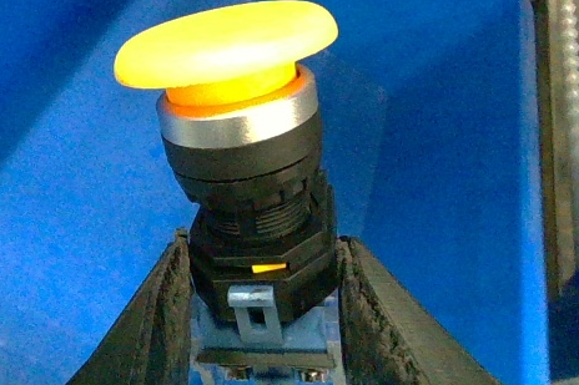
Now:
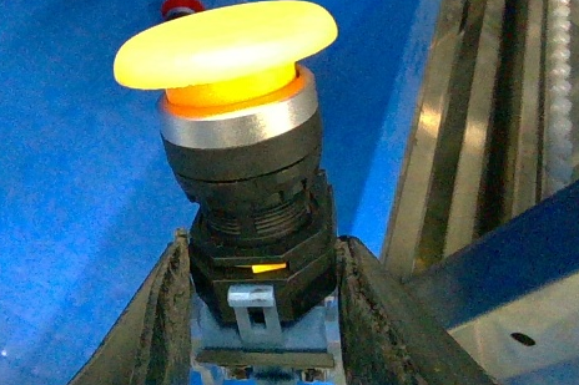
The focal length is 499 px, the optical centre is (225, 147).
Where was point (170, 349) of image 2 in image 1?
on the gripper
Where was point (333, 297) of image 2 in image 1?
on the gripper
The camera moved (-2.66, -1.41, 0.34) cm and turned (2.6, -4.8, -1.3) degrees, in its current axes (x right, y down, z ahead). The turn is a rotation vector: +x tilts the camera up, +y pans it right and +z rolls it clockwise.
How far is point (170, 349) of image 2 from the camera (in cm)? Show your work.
Same point in image 1: it moves with the camera, so can't triangulate
Depth by eye ≈ 7.7 cm
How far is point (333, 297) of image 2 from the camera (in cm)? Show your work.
Same point in image 1: it moves with the camera, so can't triangulate
Depth by eye ≈ 9.8 cm
